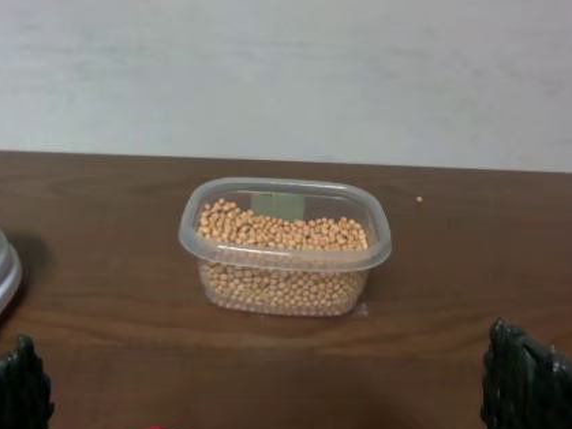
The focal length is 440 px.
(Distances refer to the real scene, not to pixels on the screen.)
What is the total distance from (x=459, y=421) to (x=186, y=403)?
17.2cm

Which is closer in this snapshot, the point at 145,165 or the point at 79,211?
the point at 79,211

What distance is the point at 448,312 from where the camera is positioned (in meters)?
0.370

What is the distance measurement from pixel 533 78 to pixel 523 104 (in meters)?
0.034

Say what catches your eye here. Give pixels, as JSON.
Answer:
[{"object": "tub", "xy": [287, 245]}]

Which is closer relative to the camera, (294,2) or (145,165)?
(294,2)

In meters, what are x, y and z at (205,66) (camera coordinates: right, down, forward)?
(-0.103, -0.188, 0.560)

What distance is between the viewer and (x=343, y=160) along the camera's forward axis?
632 millimetres

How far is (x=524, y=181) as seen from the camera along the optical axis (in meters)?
0.608

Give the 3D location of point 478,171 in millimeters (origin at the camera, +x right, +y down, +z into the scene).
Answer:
(263, -59, 628)

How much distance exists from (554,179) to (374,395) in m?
0.472

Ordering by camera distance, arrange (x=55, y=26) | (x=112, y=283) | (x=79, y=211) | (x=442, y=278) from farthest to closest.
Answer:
(x=55, y=26) > (x=79, y=211) > (x=442, y=278) > (x=112, y=283)

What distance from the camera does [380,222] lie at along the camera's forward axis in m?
0.352

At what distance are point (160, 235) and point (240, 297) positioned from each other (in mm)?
146

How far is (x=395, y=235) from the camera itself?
470 mm

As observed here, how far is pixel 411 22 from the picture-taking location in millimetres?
550

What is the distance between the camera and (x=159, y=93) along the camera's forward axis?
0.574 metres

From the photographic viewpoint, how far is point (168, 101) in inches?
22.81
